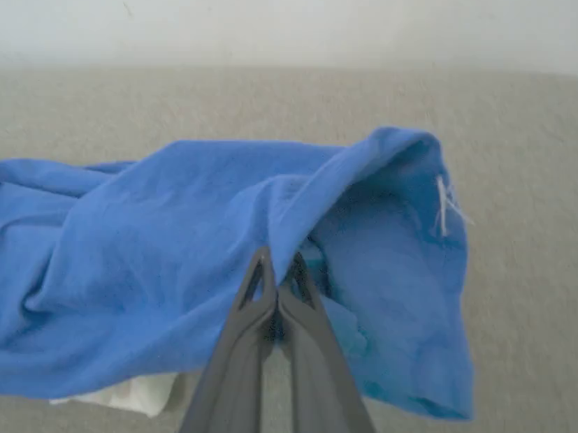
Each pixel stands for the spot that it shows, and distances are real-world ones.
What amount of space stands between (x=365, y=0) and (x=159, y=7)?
243mm

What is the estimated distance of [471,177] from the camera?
0.937 feet

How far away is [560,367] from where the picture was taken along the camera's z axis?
0.688 ft

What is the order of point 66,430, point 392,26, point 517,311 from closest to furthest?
point 66,430, point 517,311, point 392,26

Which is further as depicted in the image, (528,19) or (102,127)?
(528,19)

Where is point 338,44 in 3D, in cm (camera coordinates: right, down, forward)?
(6.1, -21.4, 42.7)

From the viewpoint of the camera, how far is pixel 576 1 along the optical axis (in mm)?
354

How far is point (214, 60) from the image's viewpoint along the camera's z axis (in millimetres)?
464

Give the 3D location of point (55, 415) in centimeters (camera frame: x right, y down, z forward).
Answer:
(-13.5, 11.5, 19.0)

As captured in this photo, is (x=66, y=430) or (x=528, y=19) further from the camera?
(x=528, y=19)

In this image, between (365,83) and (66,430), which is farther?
(365,83)

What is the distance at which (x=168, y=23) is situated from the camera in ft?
1.383

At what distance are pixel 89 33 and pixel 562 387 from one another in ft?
1.968

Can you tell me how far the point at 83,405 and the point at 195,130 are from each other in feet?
0.732

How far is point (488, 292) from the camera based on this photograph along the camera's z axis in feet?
0.760

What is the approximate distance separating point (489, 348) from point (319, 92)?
0.260 meters

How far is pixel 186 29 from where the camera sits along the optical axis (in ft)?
1.399

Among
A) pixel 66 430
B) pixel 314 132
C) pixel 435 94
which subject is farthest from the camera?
pixel 435 94

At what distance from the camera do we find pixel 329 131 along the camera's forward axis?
0.309m

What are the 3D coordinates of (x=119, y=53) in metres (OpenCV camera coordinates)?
(-0.238, -0.228, 0.466)

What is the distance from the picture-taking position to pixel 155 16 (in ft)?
1.354

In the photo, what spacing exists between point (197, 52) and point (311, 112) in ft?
0.748

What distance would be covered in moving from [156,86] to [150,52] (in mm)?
146
